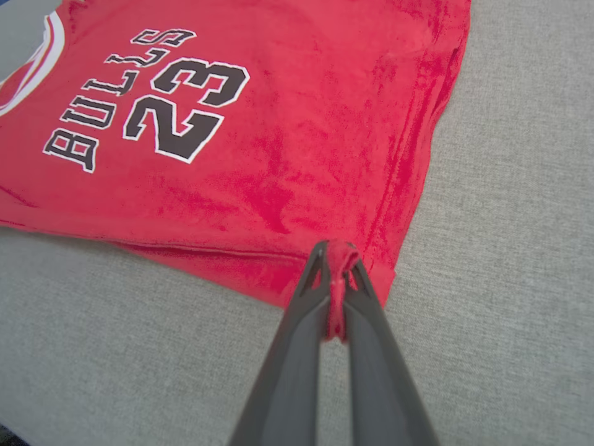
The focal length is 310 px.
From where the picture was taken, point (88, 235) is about 20.9 cm away.
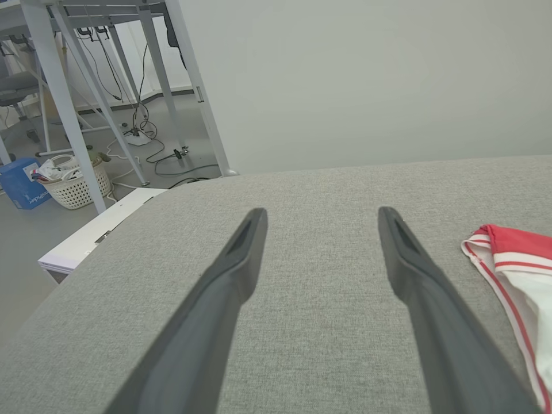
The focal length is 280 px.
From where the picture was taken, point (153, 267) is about 31.5 cm away.
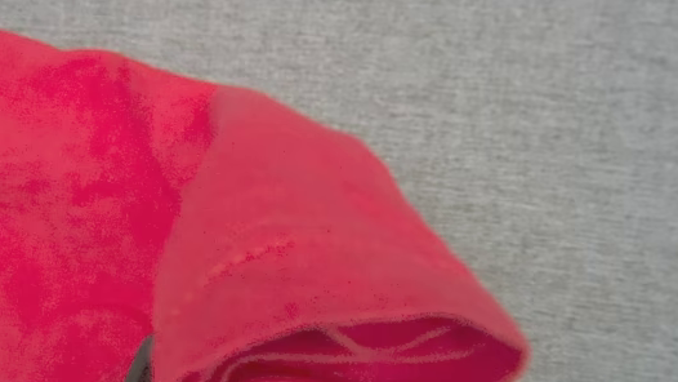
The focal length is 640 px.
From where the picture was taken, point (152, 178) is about 15.7 cm away.
